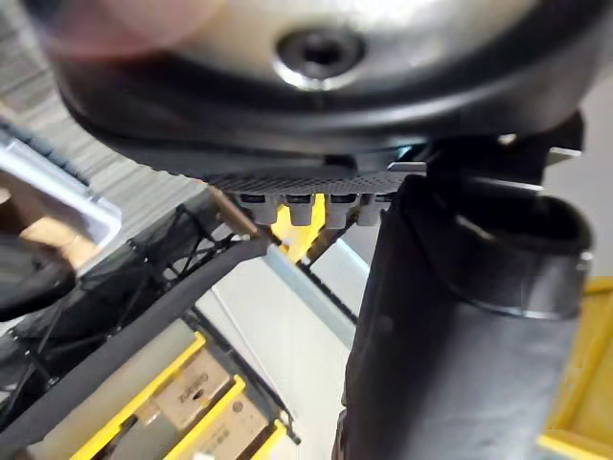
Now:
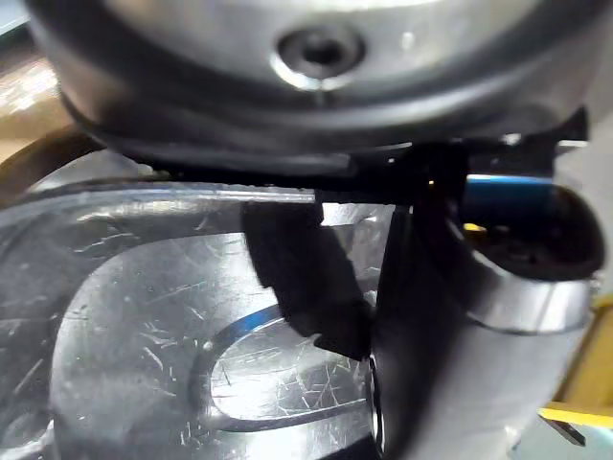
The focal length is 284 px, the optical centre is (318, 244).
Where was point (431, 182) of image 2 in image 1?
moved
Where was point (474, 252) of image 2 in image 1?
on the gripper
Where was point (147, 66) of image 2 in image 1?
on the gripper
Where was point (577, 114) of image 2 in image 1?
on the gripper
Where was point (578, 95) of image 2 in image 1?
on the gripper
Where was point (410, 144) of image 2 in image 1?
on the gripper
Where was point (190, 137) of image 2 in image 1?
on the gripper
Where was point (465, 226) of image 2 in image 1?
moved
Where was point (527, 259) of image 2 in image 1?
on the gripper
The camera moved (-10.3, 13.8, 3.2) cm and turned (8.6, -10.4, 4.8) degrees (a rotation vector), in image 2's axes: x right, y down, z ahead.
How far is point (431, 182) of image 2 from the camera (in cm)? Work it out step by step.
Same point in image 1: it moved, so can't triangulate
Depth ≈ 5.2 cm
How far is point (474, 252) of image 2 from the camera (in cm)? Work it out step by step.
Same point in image 1: it moves with the camera, so can't triangulate
Depth ≈ 4.1 cm
